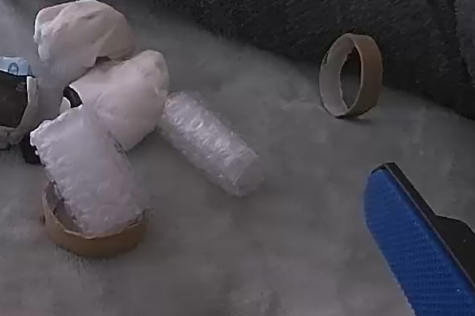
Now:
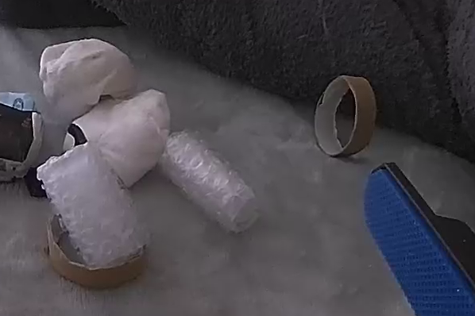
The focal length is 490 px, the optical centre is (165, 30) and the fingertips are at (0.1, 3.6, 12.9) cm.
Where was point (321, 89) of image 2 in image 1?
[325, 47]
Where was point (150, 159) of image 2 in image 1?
[149, 121]
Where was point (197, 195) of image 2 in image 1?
[197, 158]
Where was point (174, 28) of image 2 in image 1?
out of view
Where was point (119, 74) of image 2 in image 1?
[116, 34]
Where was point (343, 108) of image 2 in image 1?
[348, 67]
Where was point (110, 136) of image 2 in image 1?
[107, 98]
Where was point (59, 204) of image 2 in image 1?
[54, 169]
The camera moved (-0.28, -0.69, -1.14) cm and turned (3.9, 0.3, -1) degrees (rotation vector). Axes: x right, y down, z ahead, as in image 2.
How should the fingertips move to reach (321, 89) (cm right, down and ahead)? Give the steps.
In image 1: (325, 47)
Lens distortion: small
Corrected for the turn = (325, 47) rotated by (-3.9, -0.3, 1) degrees = (322, 83)
Disparity in y = 83 - 89 = -6 px, too small to triangulate
Estimated depth ≈ 35.5 cm
Right of the camera ≈ 11.7 cm
Down from the camera ≈ 4.4 cm
From the fingertips = (right, down, depth) - fingertips = (11.7, 4.4, 35.5) - (0.1, 3.6, 12.9) = (11.6, 0.8, 22.6) cm
Between the fingers? no
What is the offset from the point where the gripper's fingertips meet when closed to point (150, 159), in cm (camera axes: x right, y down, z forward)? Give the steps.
In image 1: (149, 121)
Lens distortion: small
Corrected for the turn = (149, 121) rotated by (-3.9, -0.3, 1) degrees = (144, 156)
Disparity in x = 144 - 150 = -6 px, too small to triangulate
Estimated depth ≈ 28.1 cm
Right of the camera ≈ -0.9 cm
Down from the camera ≈ 7.6 cm
From the fingertips = (right, down, depth) - fingertips = (-0.9, 7.6, 28.1) - (0.1, 3.6, 12.9) = (-1.0, 4.0, 15.2) cm
Between the fingers? no
